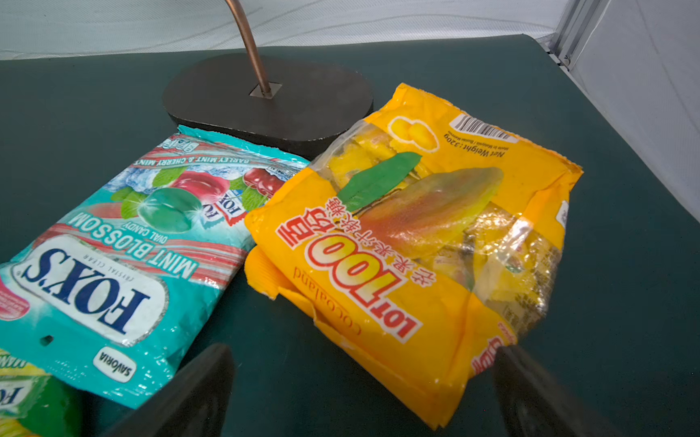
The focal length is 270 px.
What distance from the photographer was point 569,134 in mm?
258

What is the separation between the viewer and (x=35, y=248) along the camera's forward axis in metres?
0.17

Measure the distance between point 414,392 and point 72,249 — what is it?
0.21 meters

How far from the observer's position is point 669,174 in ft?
0.91

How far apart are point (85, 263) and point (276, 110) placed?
17.4cm

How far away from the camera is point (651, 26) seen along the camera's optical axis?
282 mm

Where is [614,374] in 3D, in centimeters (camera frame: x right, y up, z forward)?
(14.6, -8.0, 14.9)

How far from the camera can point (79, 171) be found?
25.2cm

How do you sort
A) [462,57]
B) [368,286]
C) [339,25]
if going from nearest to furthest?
[368,286]
[462,57]
[339,25]

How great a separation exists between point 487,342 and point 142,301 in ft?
0.58

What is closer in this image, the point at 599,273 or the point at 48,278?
the point at 48,278

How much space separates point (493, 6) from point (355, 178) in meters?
0.37

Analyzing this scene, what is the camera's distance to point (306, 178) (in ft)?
0.55

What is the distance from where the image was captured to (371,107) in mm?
269

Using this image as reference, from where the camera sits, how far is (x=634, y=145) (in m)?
0.31

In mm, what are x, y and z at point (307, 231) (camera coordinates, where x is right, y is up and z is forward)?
(-22, -6, 146)

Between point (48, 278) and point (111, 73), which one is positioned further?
point (111, 73)

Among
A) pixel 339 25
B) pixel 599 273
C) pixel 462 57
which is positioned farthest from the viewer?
pixel 339 25

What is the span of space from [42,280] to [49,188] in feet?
0.43

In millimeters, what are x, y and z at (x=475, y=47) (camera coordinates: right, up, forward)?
(173, 220, 360)

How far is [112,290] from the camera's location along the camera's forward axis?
6.27 inches

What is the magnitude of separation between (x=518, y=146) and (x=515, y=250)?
0.07 m

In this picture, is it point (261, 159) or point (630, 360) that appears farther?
point (261, 159)
